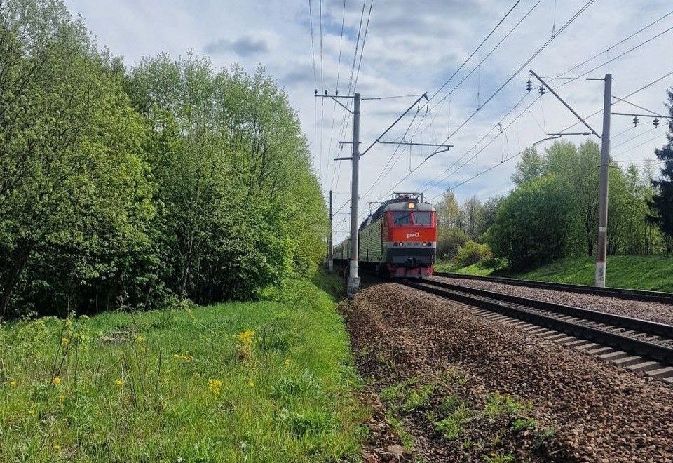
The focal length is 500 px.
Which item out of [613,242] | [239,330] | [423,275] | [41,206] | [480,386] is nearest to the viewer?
[480,386]

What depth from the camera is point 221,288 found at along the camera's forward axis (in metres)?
23.4

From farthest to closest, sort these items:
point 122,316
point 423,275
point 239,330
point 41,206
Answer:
point 423,275 → point 122,316 → point 41,206 → point 239,330

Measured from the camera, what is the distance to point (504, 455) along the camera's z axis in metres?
4.57

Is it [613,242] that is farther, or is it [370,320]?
[613,242]

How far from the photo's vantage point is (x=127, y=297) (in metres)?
17.6

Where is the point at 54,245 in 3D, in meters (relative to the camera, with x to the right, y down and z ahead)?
(-8.88, 0.45, 15.62)

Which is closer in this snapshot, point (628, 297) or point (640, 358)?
point (640, 358)

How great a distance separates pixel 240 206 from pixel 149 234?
400 cm

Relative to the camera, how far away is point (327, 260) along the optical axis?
66.2 metres

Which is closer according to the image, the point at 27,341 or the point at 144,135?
the point at 27,341

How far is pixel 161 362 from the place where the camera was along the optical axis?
7.03 meters

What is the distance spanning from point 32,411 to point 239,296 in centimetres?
1807

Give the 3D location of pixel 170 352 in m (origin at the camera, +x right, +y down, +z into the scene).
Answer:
(-2.67, 1.95, 8.00)

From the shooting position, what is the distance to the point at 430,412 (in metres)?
6.05

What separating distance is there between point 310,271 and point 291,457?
30989 mm

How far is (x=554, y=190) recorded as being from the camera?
4094 cm

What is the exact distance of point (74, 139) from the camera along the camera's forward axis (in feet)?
43.6

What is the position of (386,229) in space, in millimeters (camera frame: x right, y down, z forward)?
(2507, -88, 24844)

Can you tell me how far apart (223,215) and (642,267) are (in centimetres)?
2256

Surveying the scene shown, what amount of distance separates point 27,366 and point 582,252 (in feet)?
142

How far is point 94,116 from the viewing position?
13.8 m

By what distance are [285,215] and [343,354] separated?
1463 centimetres
